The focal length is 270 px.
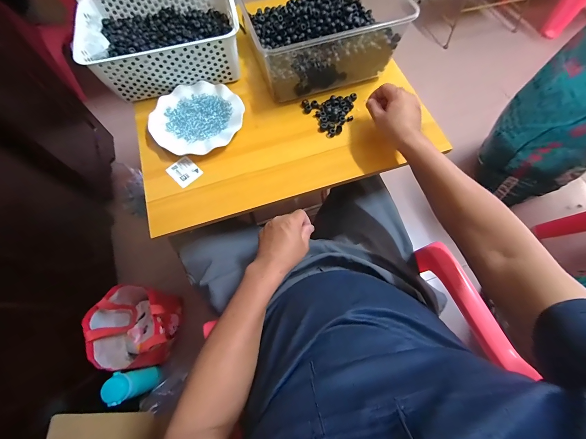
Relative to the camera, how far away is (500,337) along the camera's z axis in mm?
402

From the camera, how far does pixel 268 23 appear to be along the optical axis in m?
0.612

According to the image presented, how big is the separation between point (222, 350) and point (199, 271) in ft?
0.649

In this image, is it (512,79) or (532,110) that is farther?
(512,79)

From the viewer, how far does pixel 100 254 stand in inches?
35.74

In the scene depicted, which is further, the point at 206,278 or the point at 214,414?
the point at 206,278

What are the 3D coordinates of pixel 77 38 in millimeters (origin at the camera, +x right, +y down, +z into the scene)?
(-422, -354, 535)

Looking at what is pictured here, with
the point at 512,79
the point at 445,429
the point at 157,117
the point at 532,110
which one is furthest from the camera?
the point at 512,79

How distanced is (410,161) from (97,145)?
3.641 feet

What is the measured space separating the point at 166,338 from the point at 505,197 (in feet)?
3.944

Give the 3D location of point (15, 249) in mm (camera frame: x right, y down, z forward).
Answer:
(-633, 67, 623)

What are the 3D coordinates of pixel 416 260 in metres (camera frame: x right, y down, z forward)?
(0.239, 0.081, 0.531)

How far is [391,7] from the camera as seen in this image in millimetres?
1452

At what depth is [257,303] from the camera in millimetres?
398

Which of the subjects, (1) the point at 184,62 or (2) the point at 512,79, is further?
(2) the point at 512,79

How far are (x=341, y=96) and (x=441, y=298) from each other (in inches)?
17.91

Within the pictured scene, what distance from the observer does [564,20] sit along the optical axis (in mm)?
1284

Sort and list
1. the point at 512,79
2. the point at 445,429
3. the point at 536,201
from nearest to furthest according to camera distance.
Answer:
the point at 445,429 < the point at 536,201 < the point at 512,79

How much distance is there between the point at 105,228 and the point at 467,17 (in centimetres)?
187.6

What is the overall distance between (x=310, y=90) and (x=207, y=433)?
612mm

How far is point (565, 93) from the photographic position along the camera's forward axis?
701 millimetres

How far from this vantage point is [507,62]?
130.5 centimetres

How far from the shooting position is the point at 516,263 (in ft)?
1.054
